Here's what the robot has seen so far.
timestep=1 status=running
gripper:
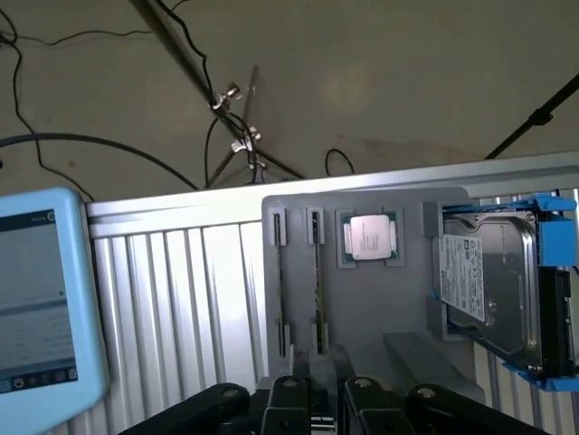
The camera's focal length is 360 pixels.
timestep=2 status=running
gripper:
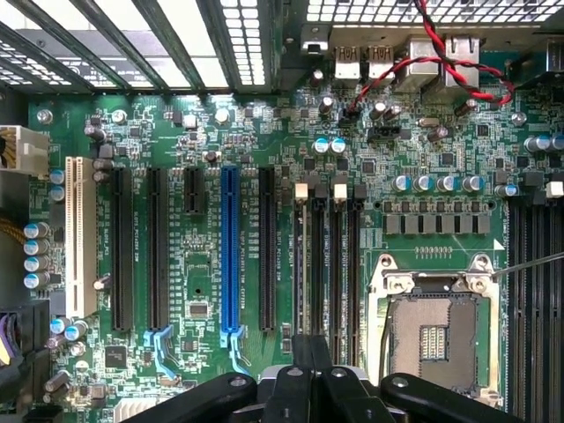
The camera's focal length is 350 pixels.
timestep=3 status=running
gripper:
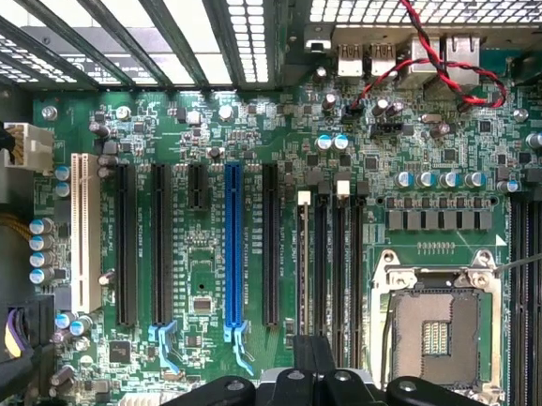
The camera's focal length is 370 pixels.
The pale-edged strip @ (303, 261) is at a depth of 20.9 cm.
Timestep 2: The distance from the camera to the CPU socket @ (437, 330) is 19.9 cm.
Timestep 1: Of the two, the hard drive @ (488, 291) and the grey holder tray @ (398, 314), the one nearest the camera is the hard drive.
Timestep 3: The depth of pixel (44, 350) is 20.0 cm.
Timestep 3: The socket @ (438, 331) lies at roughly 21.0 cm from the camera.
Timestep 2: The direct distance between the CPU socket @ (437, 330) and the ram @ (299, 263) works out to 8.9 cm.
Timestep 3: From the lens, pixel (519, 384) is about 20.6 cm away.
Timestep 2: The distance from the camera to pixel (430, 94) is 18.8 cm.
